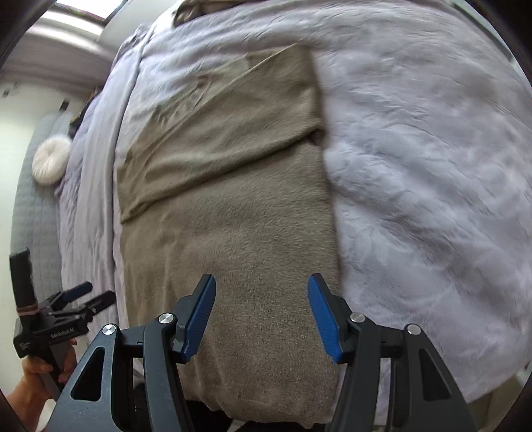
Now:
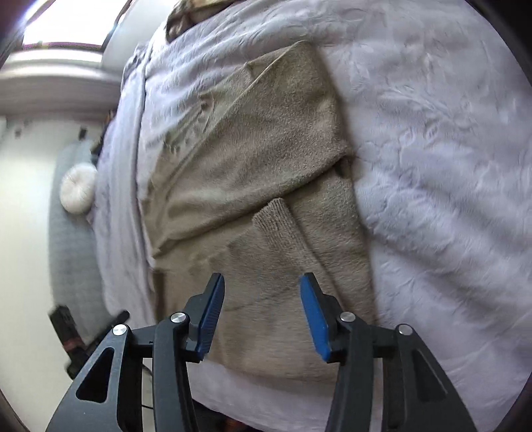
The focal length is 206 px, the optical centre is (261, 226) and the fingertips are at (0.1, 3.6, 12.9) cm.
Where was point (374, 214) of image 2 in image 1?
[338, 170]
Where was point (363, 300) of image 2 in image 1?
[327, 240]
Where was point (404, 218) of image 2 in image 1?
[362, 173]
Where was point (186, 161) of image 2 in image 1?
[172, 130]
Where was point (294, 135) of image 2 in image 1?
[278, 111]
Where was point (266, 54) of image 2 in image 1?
[266, 49]
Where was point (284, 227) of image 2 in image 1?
[259, 183]
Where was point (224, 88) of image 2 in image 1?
[222, 71]
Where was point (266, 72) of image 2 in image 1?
[262, 63]
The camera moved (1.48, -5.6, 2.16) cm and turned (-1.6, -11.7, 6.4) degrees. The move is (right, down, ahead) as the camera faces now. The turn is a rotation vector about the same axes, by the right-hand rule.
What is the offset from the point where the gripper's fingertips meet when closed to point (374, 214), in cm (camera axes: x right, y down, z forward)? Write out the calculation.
In image 1: (338, 170)
Lens distortion: too large to triangulate
Depth by eye ≈ 13.4 cm
Right of the camera ≈ 8.3 cm
Down from the camera ≈ -0.9 cm
From the fingertips = (right, down, depth) - fingertips = (8.3, -0.9, 13.4) - (0.1, 3.6, 12.9) = (8.2, -4.5, 0.5) cm
Between the fingers? no
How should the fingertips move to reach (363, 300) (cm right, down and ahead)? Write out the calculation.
In image 1: (327, 240)
Lens distortion: too large to triangulate
Depth by eye ≈ 13.3 cm
Right of the camera ≈ 7.6 cm
Down from the camera ≈ 5.6 cm
From the fingertips = (right, down, depth) - fingertips = (7.6, 5.6, 13.3) - (0.1, 3.6, 12.9) = (7.5, 2.0, 0.4) cm
Between the fingers? no
